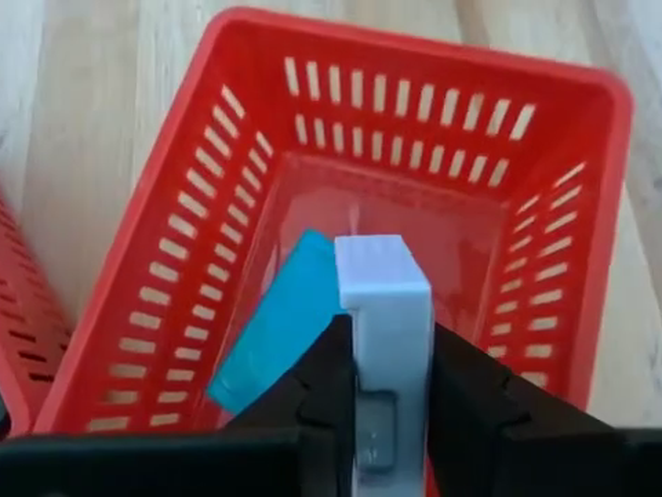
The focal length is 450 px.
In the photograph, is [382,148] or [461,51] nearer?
[461,51]

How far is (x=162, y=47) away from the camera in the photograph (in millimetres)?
199

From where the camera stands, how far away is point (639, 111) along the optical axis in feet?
0.54

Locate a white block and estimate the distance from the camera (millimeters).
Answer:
(379, 298), 75 millimeters

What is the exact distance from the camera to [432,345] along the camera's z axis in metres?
0.08

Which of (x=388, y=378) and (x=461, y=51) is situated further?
(x=461, y=51)

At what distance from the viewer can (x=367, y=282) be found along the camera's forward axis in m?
0.08

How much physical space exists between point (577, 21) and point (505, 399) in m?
0.18

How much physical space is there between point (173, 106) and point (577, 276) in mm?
110

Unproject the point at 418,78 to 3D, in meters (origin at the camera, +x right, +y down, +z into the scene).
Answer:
(0.024, -0.047, 0.124)

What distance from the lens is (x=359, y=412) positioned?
80mm

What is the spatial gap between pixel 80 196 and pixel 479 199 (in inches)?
6.16

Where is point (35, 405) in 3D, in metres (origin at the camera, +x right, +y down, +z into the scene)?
(-0.071, 0.037, 0.107)

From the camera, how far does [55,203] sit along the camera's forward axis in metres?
0.18

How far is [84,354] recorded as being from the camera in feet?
0.35

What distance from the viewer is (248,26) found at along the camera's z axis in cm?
12.5

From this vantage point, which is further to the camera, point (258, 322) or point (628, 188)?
point (628, 188)

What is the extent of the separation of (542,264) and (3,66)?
241 millimetres
